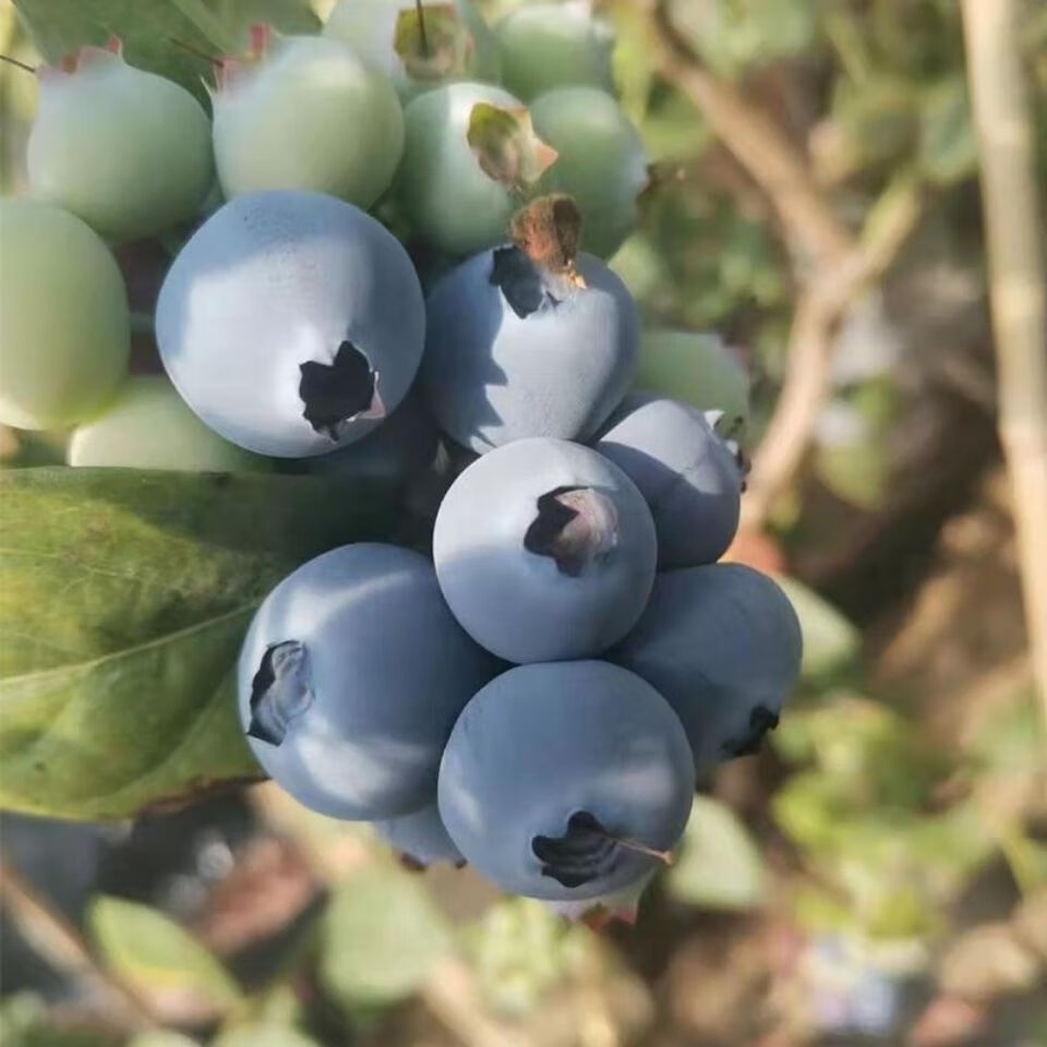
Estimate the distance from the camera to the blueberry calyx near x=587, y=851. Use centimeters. About 10.9 cm.
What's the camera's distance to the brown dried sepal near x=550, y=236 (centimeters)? About 11.1 cm.
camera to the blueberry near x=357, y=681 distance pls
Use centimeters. About 11.1 cm.
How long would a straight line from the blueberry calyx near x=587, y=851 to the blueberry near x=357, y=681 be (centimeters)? About 1.6 cm.
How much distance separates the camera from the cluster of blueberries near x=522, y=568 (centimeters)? About 10.8 cm.
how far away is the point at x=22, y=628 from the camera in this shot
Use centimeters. About 11.9 cm.
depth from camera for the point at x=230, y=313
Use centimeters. About 11.1 cm.
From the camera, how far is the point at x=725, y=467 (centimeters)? About 12.1 cm.
